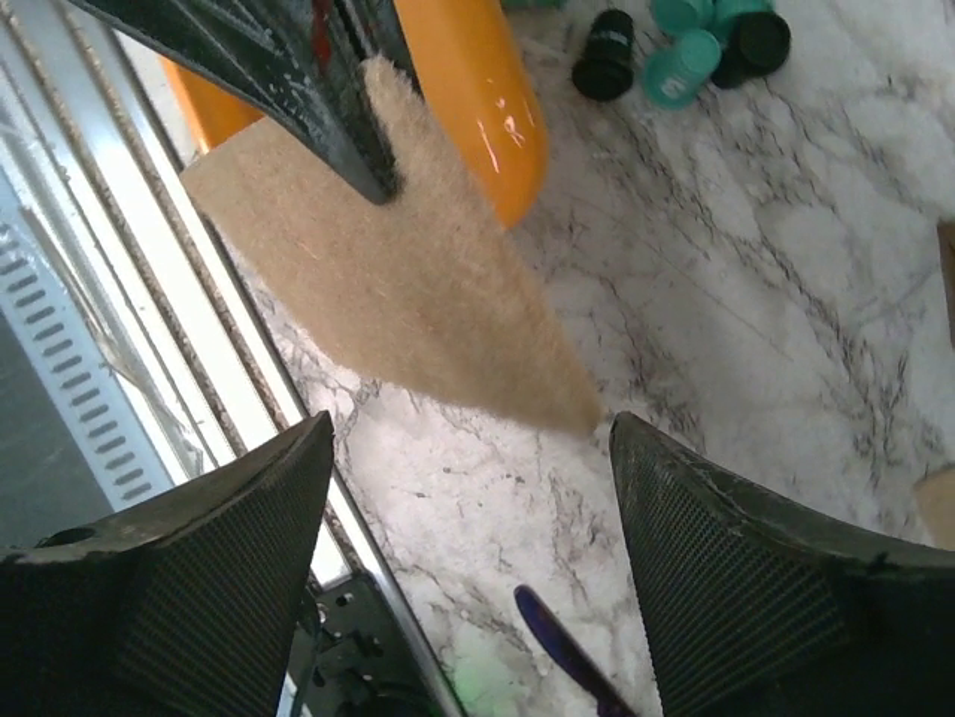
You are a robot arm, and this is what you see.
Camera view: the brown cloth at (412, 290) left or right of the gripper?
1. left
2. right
1.
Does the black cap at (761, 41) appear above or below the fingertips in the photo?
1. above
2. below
1.
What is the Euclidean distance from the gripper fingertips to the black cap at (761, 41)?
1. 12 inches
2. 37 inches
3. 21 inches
1.
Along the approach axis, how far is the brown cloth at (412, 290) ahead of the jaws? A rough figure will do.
1 inch.
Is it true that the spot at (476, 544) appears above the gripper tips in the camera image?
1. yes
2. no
2.
